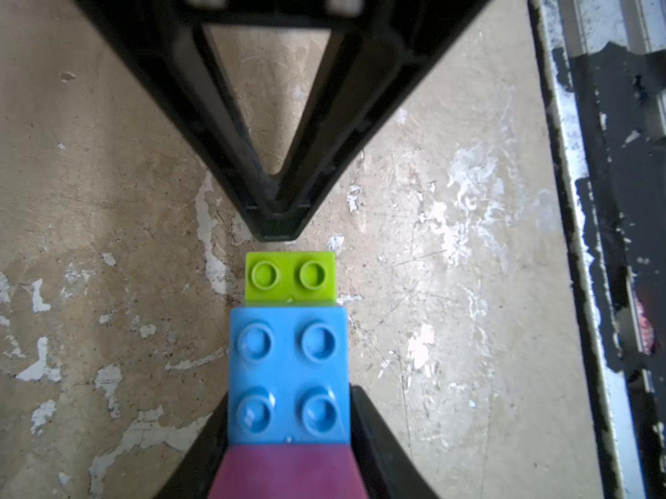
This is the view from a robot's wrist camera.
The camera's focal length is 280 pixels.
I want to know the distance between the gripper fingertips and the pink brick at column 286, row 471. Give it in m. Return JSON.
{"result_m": 0.033}
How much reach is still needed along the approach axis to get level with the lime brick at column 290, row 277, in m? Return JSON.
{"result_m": 0.017}
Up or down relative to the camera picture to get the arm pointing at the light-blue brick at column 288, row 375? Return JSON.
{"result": "up"}
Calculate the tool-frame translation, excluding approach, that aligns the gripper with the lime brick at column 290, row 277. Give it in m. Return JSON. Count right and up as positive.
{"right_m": -0.002, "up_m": 0.037}
